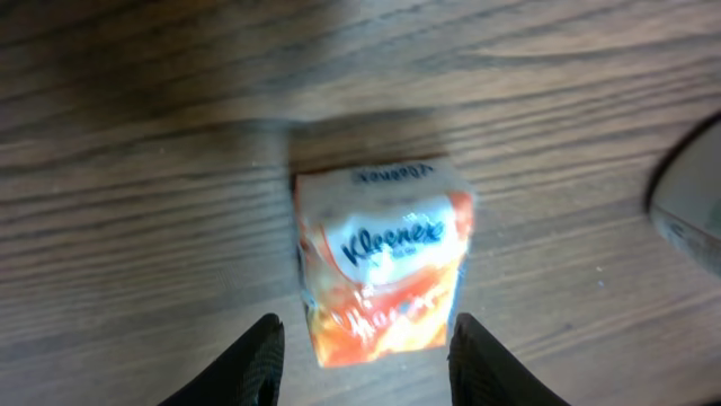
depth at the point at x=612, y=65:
11.4 centimeters.
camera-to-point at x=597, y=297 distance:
19.3 centimeters.
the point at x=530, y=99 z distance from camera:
11.6 centimeters.
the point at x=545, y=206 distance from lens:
14.6 centimeters.
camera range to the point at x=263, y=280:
14.1 centimeters.
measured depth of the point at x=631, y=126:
12.9 centimeters.
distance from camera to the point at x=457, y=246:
11.0 centimeters.
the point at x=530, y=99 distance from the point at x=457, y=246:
5.2 centimeters.
